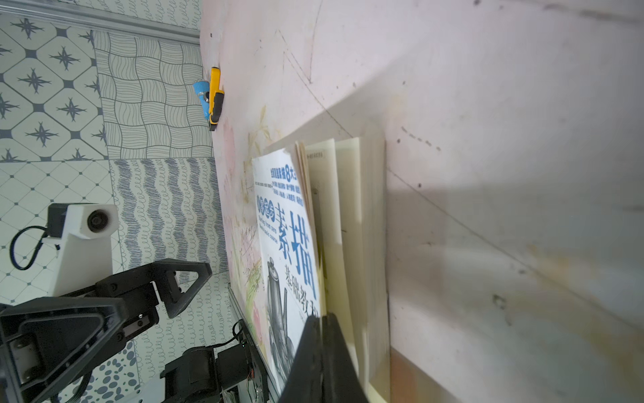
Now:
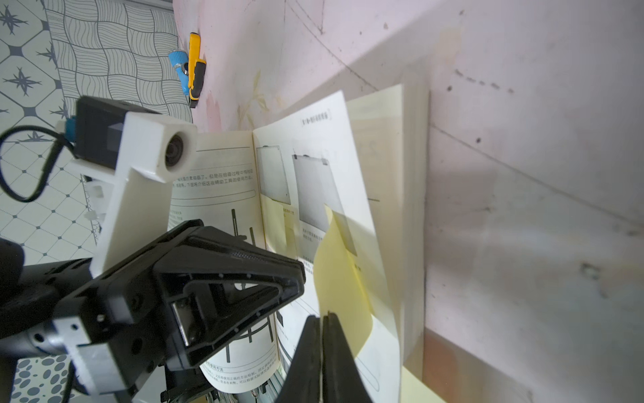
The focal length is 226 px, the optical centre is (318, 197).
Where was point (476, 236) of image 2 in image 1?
[423, 266]
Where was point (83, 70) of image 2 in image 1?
[121, 98]
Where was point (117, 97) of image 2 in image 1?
[148, 121]
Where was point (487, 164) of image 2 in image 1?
[426, 205]
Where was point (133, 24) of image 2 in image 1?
[166, 57]
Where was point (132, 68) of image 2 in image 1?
[162, 95]
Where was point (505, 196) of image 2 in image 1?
[440, 233]
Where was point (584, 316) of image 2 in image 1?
[499, 341]
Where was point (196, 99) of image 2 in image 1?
[215, 123]
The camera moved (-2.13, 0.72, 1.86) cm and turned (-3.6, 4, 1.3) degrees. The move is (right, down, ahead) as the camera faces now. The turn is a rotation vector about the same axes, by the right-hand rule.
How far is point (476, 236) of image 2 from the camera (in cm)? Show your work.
Same point in image 1: (423, 266)
Lens distortion: small
With the camera's turn undone = (423, 266) rotated by (3.6, -4, -1.3) degrees = (404, 247)
Shift in x = 404 − 476 = -72 px
Pixels from centre = 404 − 318 = 86 px
Depth = (focal length × move right − pixels from centre × move ahead) ÷ shift = (226 × (-2.13) − 86 × 1.86) ÷ (-72) = (-481.38 − 159.96) ÷ (-72) = -641.34 ÷ (-72) = 8.9 cm
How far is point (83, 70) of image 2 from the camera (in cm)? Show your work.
Same point in image 1: (121, 98)
Lens distortion: small, but non-square pixels can throw off triangulation
Depth ≈ 53.4 cm
